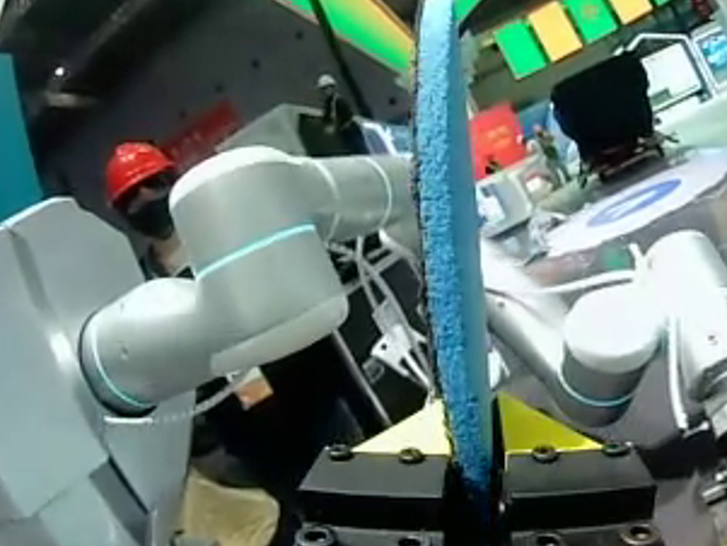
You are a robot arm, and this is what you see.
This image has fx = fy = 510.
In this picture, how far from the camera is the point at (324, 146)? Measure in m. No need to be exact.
~5.8 m
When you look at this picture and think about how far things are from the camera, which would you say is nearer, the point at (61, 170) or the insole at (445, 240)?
The insole at (445, 240)
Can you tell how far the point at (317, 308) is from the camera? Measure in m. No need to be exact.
~0.4 m
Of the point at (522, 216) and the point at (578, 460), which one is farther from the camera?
The point at (522, 216)
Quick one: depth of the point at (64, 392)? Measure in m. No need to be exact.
~0.4 m
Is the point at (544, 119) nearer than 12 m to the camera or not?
Yep
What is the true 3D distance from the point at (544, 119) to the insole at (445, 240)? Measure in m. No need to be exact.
~8.4 m
